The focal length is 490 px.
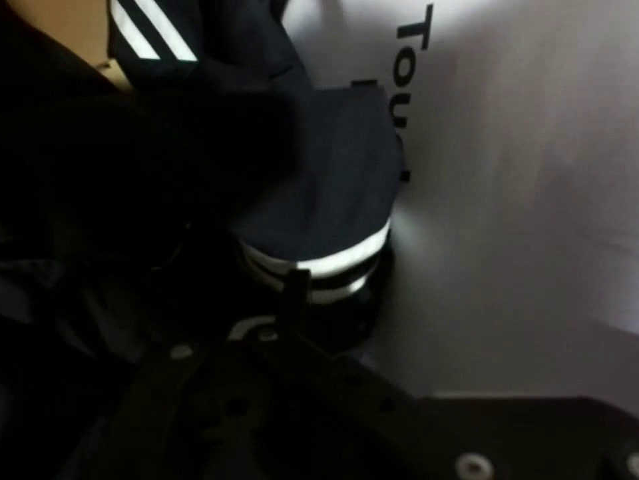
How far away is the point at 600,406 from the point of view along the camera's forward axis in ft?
0.297

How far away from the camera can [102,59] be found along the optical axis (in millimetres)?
333

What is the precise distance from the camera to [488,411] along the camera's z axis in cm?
9.0

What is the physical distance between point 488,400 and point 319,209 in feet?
0.312

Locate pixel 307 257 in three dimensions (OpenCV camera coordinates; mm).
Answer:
(-4, 6, 177)

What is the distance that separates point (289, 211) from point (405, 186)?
0.065 m

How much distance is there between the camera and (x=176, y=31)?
303 mm

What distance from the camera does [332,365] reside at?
96mm

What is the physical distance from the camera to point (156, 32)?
30.6 centimetres

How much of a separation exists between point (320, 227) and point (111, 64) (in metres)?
0.225

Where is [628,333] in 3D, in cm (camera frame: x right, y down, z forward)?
(8.7, 2.6, 13.1)

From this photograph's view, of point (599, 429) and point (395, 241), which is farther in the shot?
point (395, 241)

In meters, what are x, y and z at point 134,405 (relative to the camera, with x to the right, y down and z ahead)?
(-0.034, 0.031, 0.094)

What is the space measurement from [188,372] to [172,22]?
0.261m

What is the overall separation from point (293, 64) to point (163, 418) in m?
0.223

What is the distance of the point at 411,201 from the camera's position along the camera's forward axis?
0.209m

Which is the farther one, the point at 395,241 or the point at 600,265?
the point at 395,241

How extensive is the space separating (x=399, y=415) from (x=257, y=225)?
99 mm

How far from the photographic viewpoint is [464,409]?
0.296 ft

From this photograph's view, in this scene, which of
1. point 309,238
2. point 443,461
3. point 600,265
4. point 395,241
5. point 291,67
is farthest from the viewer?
point 291,67

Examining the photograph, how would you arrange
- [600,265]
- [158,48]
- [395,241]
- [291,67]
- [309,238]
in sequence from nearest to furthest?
1. [600,265]
2. [309,238]
3. [395,241]
4. [291,67]
5. [158,48]

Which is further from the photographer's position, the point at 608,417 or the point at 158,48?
the point at 158,48

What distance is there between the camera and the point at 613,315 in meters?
0.137
